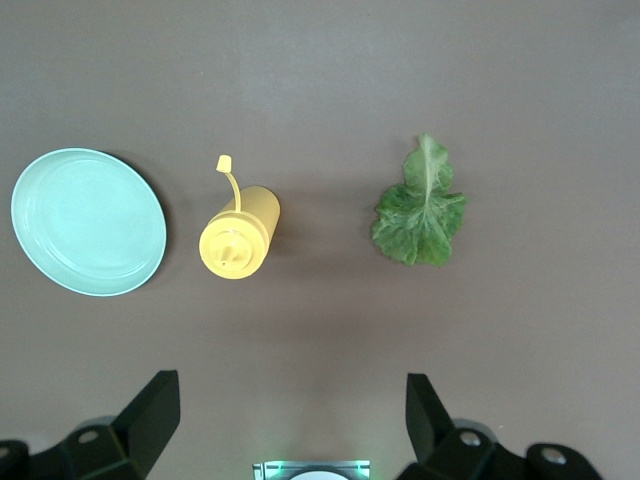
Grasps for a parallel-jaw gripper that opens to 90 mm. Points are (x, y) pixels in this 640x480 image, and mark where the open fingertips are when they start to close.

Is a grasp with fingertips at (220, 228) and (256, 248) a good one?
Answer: No

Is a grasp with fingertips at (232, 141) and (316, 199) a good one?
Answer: No

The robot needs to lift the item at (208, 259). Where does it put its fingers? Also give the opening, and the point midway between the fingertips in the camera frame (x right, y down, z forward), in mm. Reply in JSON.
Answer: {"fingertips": [[198, 216], [278, 260]], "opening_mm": 89, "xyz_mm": [-82, -3, 378]}

